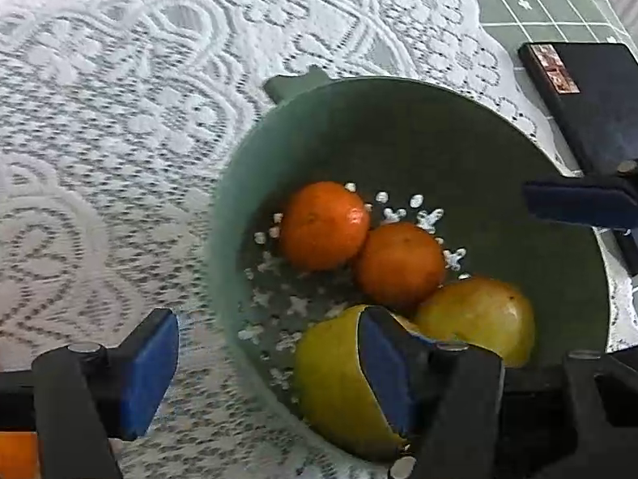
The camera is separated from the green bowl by 32.4 cm.
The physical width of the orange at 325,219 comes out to 4.5 cm.
